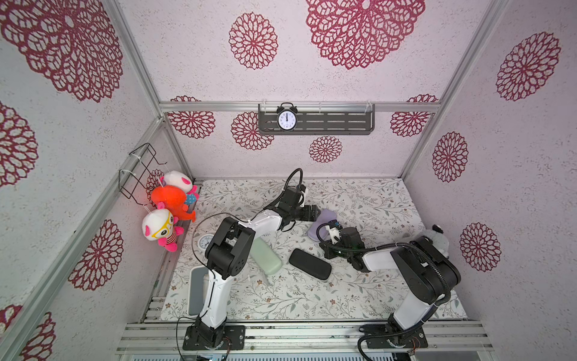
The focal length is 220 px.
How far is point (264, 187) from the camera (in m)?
1.206
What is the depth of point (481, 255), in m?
0.786
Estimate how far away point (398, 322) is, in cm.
64.9
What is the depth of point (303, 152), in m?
1.166
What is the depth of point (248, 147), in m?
1.130
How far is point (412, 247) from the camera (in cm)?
56.1
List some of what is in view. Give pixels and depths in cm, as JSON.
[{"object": "mint green zippered umbrella case", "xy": [269, 261], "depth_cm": 91.0}, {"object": "orange plush toy", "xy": [167, 196], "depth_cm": 91.6}, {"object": "white pink plush doll", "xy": [174, 178], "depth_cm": 96.1}, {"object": "grey husky plush toy", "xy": [436, 234], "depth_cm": 77.7}, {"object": "black alarm clock", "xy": [287, 120], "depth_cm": 92.0}, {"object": "striped plush doll with glasses", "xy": [158, 224], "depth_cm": 81.3}]
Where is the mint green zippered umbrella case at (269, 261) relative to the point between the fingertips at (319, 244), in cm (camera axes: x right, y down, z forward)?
-21.3, 5.6, -6.2
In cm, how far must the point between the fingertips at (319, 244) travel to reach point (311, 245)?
3.9
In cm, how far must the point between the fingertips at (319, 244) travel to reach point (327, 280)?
15.9
